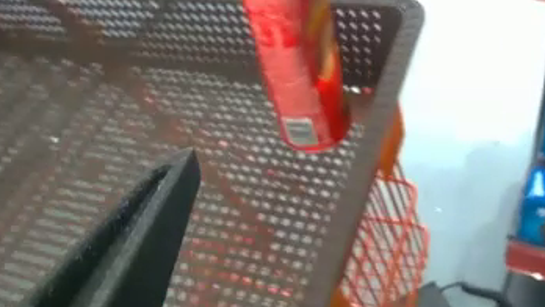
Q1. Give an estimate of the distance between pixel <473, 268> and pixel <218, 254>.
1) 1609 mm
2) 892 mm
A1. 2) 892 mm

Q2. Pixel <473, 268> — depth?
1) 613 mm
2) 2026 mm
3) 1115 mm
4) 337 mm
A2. 3) 1115 mm

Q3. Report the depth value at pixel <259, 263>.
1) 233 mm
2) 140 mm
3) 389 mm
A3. 3) 389 mm

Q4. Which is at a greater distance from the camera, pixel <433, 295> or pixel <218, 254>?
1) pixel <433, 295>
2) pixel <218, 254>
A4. 1) pixel <433, 295>

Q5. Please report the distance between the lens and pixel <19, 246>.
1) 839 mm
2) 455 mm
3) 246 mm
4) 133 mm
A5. 2) 455 mm

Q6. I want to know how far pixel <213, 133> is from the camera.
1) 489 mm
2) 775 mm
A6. 1) 489 mm

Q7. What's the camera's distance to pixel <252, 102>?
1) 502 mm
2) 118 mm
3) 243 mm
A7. 1) 502 mm

